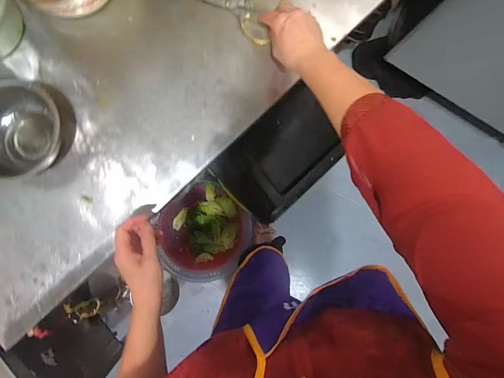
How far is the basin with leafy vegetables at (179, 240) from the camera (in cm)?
105.6
